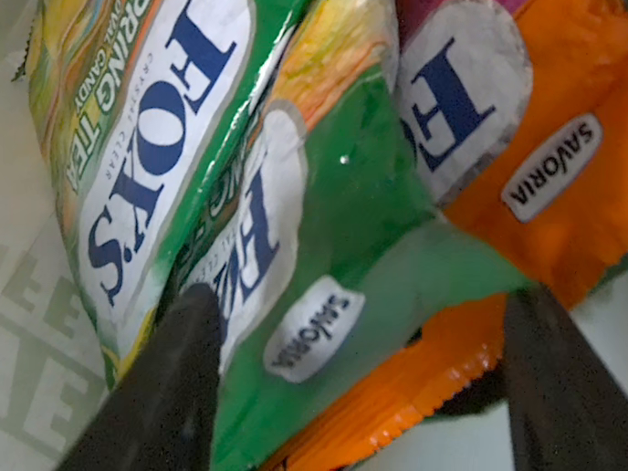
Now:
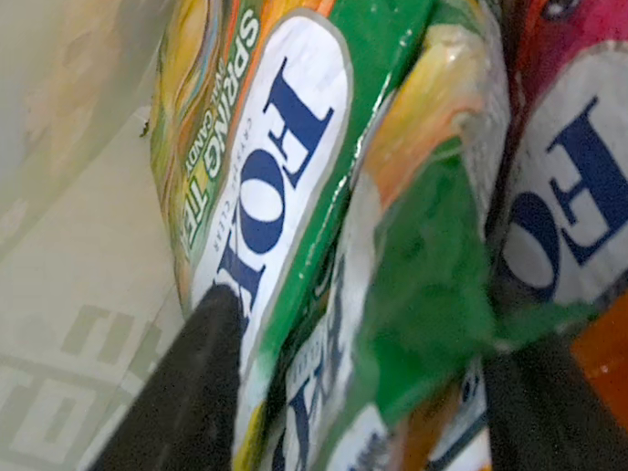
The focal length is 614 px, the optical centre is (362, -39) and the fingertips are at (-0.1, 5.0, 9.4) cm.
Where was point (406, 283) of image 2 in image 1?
[349, 181]
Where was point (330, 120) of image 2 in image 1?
[233, 53]
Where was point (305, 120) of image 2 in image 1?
[208, 53]
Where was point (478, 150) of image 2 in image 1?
[390, 76]
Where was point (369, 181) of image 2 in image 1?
[286, 103]
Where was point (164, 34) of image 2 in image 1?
out of view
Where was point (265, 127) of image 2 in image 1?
[167, 60]
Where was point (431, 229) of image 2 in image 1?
[366, 138]
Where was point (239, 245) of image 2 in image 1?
[135, 169]
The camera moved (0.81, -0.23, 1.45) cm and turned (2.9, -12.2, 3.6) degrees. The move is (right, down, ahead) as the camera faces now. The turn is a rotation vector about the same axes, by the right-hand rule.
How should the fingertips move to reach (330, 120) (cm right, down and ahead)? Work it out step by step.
Same point in image 1: (233, 53)
Lens distortion: small
Without the rotation = (233, 53) rotated by (-2.9, 12.2, -3.6) degrees = (372, 87)
Disparity in x = 372 - 330 = 42 px
Pixels from centre = 372 - 362 = 10 px
Depth = (focal length * move right - pixels from centre * move ahead) / disparity = (614 * 0.81 - 10 * 1.45) / 42 = (497.34 - 14.5) / 42 = 482.84 / 42 = 11.5 cm
Right of the camera ≈ -0.6 cm
Down from the camera ≈ 2.8 cm
Offset = (right, down, depth) - fingertips = (-0.6, 2.8, 11.5) - (-0.1, 5.0, 9.4) = (-0.5, -2.2, 2.1) cm
Between the fingers? no
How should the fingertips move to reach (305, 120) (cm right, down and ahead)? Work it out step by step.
Same point in image 1: (208, 53)
Lens distortion: small
Without the rotation = (208, 53) rotated by (-2.9, 12.2, -3.6) degrees = (348, 87)
Disparity in x = 348 - 305 = 43 px
Pixels from centre = 348 - 362 = -14 px
Depth = (focal length * move right - pixels from centre * move ahead) / disparity = (614 * 0.81 - (-14) * 1.45) / 43 = (497.34 - (-20.3)) / 43 = 517.64 / 43 = 12.0 cm
Right of the camera ≈ -1.1 cm
Down from the camera ≈ 2.9 cm
Offset = (right, down, depth) - fingertips = (-1.1, 2.9, 12.0) - (-0.1, 5.0, 9.4) = (-1.0, -2.1, 2.6) cm
Between the fingers? no
